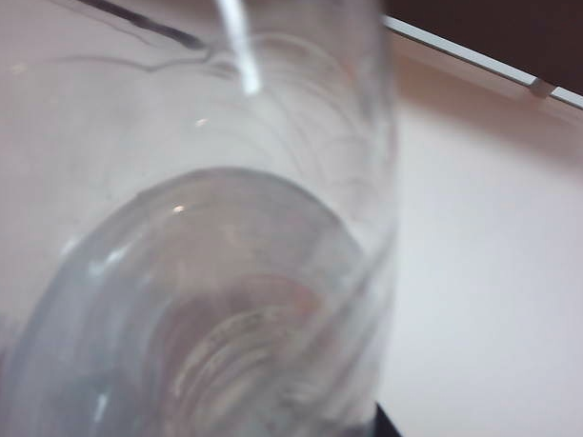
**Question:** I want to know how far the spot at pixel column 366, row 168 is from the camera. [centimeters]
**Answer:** About 40.1 centimeters.

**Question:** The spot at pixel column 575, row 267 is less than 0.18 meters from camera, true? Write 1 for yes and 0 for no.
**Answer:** 0

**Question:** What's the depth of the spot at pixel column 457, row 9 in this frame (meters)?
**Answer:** About 0.431 meters.

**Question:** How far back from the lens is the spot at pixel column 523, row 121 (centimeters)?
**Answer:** About 47.0 centimeters.

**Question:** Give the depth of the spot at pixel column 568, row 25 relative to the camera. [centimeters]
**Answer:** About 41.0 centimeters.

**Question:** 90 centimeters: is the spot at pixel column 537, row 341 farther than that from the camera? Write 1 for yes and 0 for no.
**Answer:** 0

